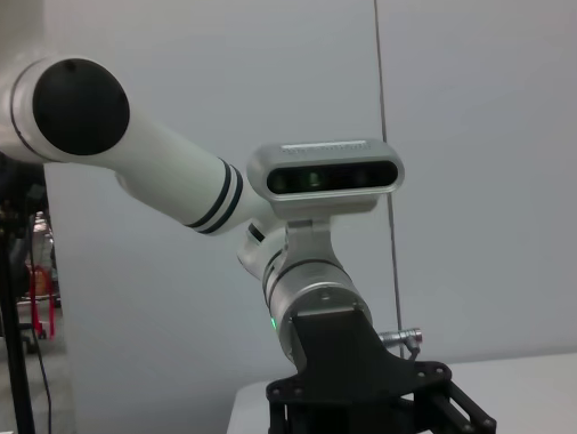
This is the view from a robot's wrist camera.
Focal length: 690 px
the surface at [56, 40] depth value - 77.7 cm.
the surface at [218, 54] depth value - 77.9 cm.
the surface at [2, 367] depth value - 302.6 cm.
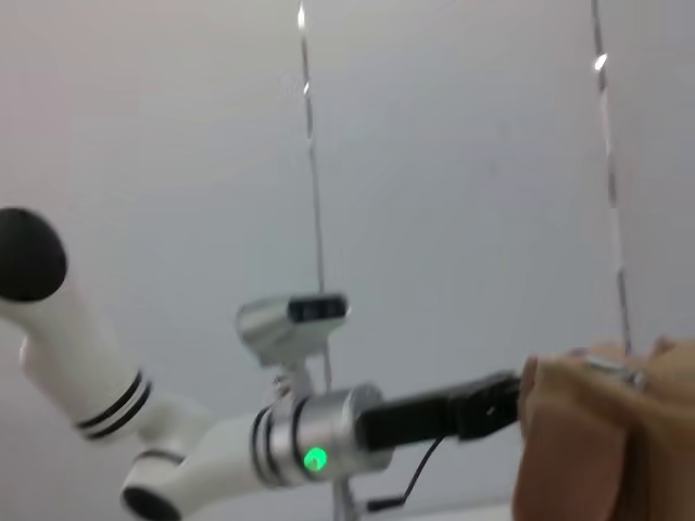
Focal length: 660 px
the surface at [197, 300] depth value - 77.5 cm.
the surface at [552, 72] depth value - 86.8 cm.
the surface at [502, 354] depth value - 84.1 cm.
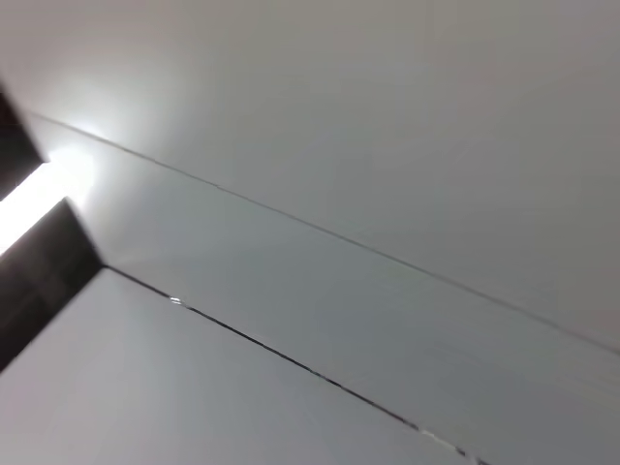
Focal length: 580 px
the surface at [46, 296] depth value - 255.2 cm.
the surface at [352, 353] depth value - 88.6 cm.
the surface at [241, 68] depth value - 56.0 cm.
